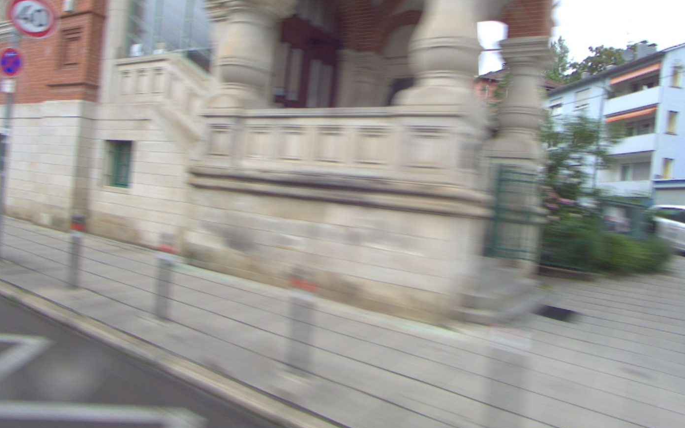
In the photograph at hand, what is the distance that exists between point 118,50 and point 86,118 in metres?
1.52

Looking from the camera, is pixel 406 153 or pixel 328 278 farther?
pixel 328 278

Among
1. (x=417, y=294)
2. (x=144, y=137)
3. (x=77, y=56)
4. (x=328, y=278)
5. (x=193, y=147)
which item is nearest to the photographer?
(x=417, y=294)

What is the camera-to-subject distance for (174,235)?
29.0ft

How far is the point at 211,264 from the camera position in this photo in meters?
7.77

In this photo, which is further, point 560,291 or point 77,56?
point 77,56

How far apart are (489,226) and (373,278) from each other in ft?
10.2

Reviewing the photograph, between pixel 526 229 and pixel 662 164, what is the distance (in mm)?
25925

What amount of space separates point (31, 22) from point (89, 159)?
3821mm

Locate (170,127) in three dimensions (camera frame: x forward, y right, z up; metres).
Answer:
(8.99, -3.13, 1.53)

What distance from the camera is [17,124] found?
11.9 metres

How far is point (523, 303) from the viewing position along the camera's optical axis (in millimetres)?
7046

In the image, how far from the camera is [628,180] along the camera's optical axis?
33027mm

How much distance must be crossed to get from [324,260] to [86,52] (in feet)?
24.0

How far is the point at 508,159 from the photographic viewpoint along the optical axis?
8853 millimetres

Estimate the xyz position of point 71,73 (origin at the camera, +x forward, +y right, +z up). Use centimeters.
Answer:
(1047, -572, 286)

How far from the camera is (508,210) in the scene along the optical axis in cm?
870

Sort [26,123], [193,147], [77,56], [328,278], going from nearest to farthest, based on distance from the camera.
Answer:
[328,278]
[193,147]
[77,56]
[26,123]

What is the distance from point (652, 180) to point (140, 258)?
3032cm

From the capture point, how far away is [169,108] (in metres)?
9.23

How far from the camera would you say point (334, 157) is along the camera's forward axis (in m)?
6.73

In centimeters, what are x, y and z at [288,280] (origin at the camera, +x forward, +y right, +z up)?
(689, -75, -90)

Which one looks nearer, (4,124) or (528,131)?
(528,131)
